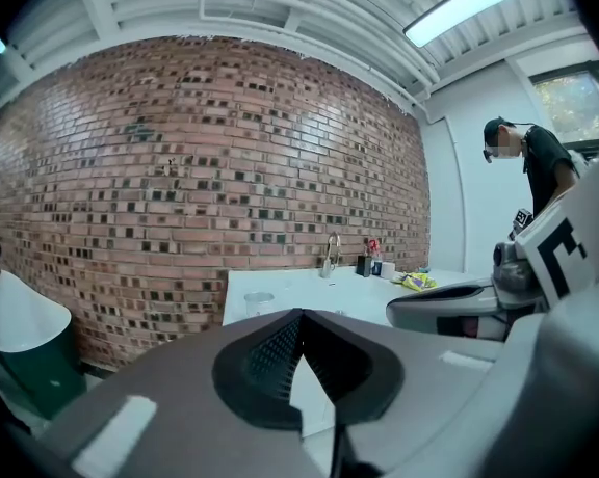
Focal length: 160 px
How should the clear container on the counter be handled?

Grip it gently by its sides and keep it upright.

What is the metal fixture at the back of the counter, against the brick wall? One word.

Faucet

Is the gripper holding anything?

No, the gripper doesn't appear to be holding anything.

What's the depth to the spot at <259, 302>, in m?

0.377

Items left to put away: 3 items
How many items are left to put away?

There are 3 items left to put away.

